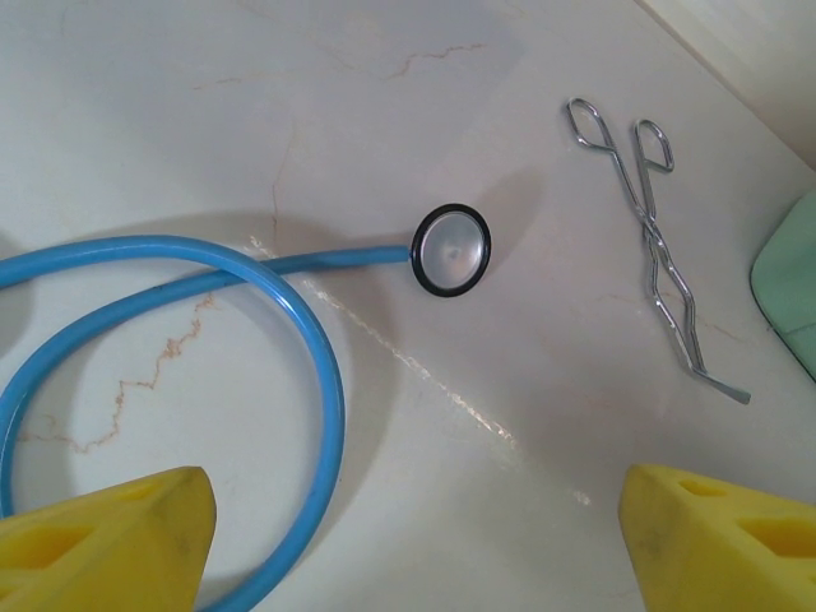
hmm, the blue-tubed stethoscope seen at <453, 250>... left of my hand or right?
right
